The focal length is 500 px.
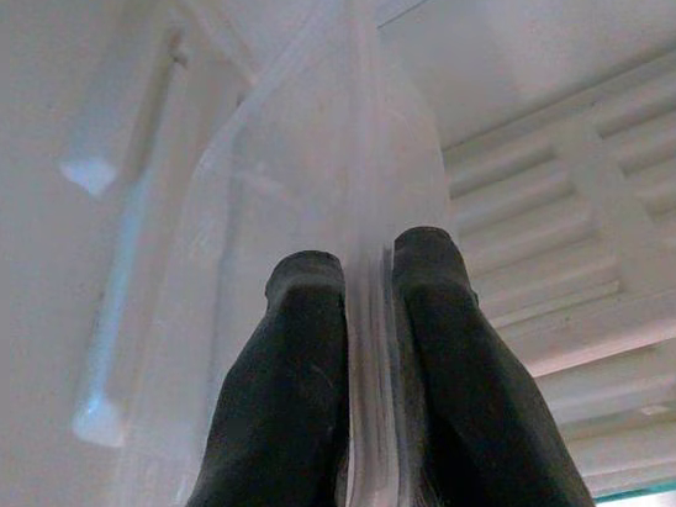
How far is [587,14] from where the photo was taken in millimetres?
295

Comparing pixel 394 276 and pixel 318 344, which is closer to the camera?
pixel 318 344

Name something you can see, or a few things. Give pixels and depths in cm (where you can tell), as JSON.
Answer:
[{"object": "clear plastic shelf panel", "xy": [364, 265]}, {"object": "ribbed back wall", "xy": [596, 190], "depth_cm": 31.2}, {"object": "moulded wall ledges", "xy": [116, 130], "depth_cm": 18.9}]

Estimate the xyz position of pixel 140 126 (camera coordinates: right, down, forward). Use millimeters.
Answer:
(-82, -53, 200)

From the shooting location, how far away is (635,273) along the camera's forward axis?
27.8cm

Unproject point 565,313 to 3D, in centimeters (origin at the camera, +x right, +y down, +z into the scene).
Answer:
(13.0, 3.5, 28.8)

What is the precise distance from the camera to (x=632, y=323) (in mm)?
269

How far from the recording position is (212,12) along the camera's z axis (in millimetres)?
273

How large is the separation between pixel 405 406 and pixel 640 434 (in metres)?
0.232

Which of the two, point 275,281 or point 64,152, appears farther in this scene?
point 64,152

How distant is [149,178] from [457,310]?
15.8 centimetres

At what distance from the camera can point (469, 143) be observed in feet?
1.219

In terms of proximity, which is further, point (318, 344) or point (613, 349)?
point (613, 349)

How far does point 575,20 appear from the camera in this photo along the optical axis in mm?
298

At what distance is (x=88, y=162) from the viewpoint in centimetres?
17.2

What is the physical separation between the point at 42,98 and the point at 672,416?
30.2 cm

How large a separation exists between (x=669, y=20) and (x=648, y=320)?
0.187 m

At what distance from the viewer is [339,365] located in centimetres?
6.6
